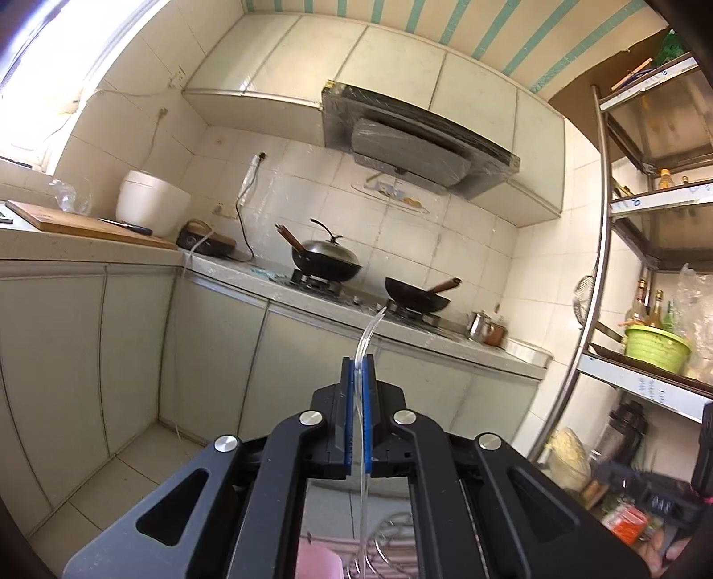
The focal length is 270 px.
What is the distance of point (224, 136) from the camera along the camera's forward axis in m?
1.337

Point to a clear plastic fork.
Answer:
[368, 332]

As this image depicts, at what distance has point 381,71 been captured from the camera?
98.6cm

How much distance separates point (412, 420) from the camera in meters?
0.076

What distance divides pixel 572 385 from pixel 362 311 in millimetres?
671

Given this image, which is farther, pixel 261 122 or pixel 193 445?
pixel 261 122

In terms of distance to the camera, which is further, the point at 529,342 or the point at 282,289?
the point at 529,342

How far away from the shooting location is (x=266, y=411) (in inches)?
35.36

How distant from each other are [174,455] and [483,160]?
5.940 ft

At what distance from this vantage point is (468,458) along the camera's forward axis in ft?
0.209

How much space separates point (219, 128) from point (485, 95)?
1544mm

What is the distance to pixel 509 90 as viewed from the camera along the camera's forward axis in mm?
1033

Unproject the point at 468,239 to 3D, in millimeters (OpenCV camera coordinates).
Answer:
(644, -314, 1483)

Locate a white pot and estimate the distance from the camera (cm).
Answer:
(151, 207), 78.2 cm

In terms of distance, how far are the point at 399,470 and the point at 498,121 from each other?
1.508 metres

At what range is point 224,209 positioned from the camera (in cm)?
136.6

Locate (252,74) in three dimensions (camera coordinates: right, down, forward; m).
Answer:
(-0.510, -1.072, 0.945)

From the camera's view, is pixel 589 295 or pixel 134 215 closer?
pixel 589 295

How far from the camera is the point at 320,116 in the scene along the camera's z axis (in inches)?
41.64
